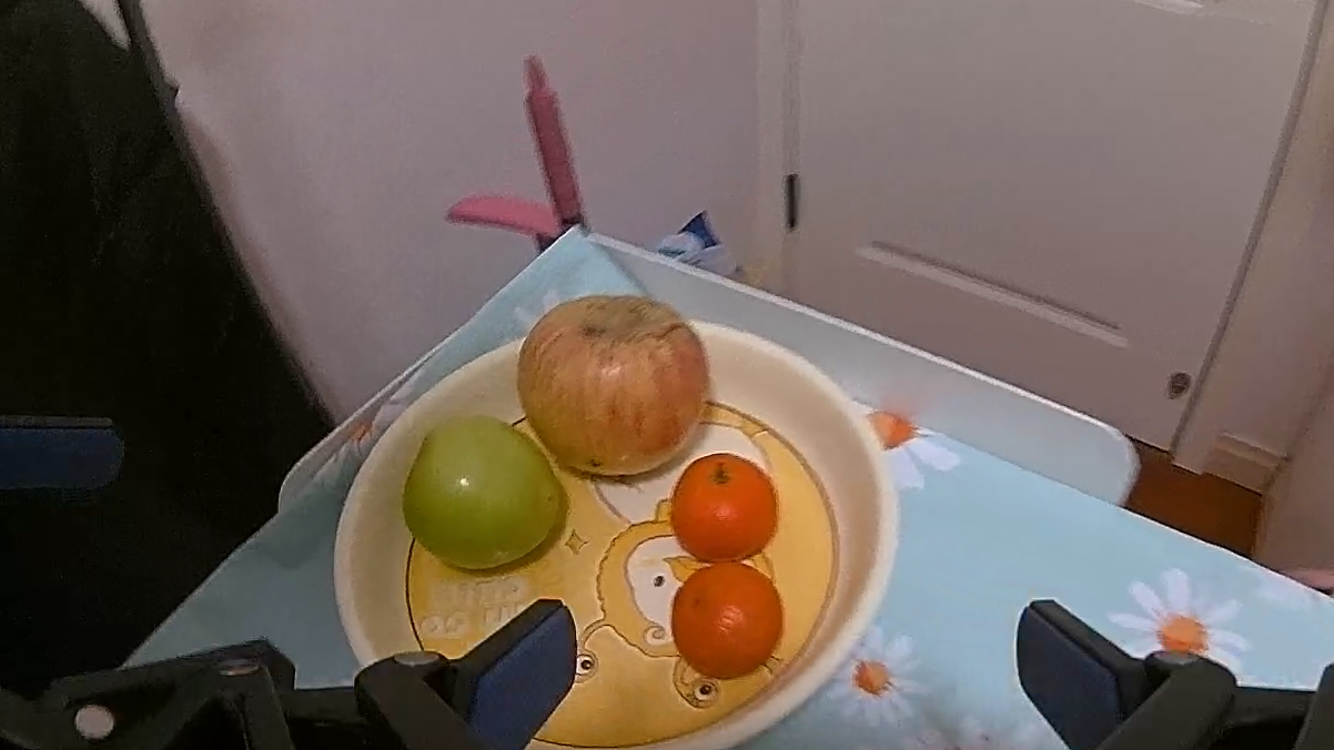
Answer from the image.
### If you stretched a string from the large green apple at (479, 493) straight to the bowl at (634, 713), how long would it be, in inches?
3.5 in

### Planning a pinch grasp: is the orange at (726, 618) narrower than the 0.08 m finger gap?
yes

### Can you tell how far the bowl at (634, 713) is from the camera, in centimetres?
25.5 cm

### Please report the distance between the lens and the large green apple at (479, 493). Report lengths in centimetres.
26.6 cm

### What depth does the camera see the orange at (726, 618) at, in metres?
0.248 m

